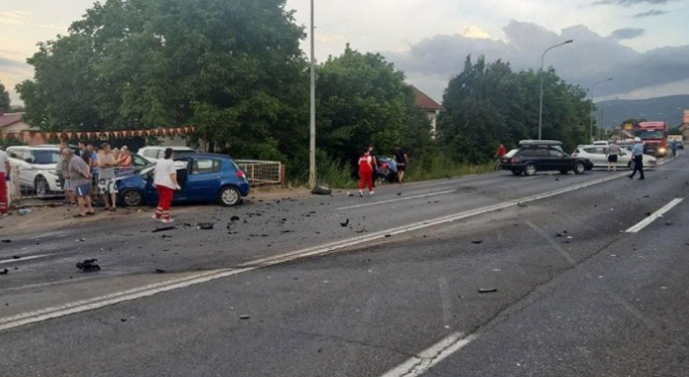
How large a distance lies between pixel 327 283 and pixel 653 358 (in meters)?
3.58

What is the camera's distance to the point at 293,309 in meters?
6.09

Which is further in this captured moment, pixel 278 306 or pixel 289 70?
pixel 289 70

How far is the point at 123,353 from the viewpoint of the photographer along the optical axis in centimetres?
480

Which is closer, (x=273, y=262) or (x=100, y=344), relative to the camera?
(x=100, y=344)

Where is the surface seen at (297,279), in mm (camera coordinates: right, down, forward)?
(-564, 1091, 7402)

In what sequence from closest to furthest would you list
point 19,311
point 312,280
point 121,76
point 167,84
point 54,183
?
point 19,311 < point 312,280 < point 54,183 < point 167,84 < point 121,76

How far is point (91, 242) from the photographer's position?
429 inches

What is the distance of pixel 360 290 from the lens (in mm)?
6906

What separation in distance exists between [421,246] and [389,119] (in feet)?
95.1

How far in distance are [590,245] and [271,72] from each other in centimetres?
2090

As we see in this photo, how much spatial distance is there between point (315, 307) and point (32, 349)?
2.52m

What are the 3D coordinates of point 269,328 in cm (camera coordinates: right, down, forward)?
(-66, 123, 545)

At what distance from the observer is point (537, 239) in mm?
10742

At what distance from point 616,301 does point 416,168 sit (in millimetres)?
29215

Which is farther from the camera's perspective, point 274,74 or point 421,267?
point 274,74

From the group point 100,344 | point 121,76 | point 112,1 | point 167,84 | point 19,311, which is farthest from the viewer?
point 112,1

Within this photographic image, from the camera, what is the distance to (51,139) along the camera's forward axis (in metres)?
29.8

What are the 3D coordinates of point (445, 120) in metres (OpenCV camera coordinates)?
(9.10, -6.13, 55.84)

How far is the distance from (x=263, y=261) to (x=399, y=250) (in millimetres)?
2186

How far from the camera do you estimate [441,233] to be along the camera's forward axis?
1141 cm

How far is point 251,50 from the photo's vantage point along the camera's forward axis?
27734mm

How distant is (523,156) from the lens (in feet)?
109
